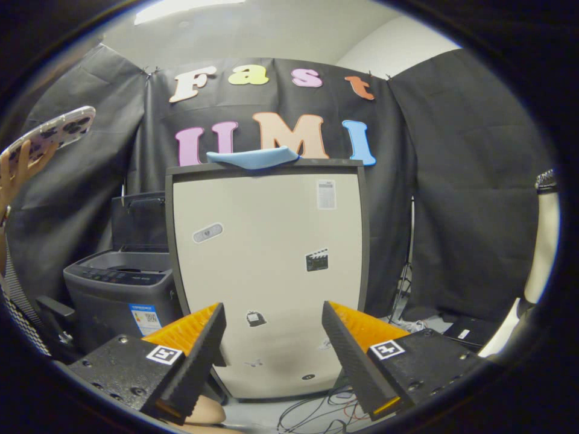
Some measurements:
In the real scene, the surface at 295,120 and the surface at 274,337 are separated by 36.8 inches, point to point.
From the surface at 264,306 to the surface at 192,256 it is 6.0 inches.
Between the surface at 193,169 and the surface at 295,120, the nearer to the camera turns out to be the surface at 193,169.
The surface at 192,256 has a depth from the camera of 11.0 inches.
The scene depth at the surface at 307,156 is 32.6 inches.
The distance from the camera to the surface at 397,226 is 37.6 inches.
